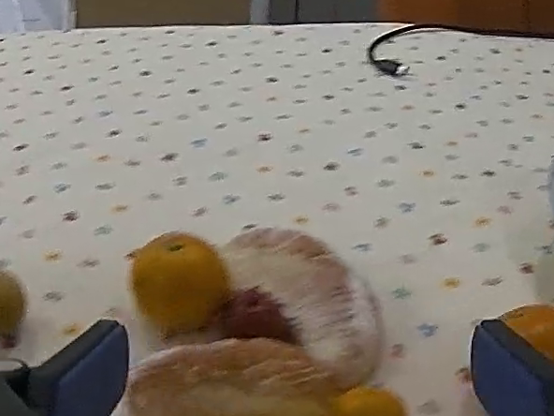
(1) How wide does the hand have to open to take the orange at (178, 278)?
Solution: 3.6cm
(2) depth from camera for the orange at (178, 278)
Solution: 25.3cm
